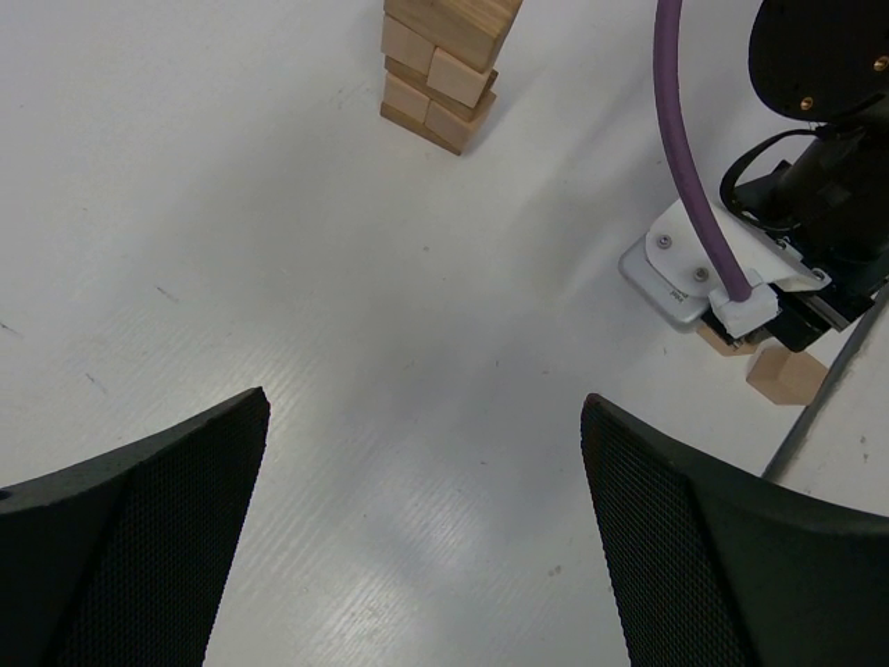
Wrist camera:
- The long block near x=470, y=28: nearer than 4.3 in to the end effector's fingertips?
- no
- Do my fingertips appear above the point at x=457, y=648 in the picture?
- yes
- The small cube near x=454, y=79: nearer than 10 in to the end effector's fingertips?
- yes
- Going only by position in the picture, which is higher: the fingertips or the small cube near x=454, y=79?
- the small cube near x=454, y=79
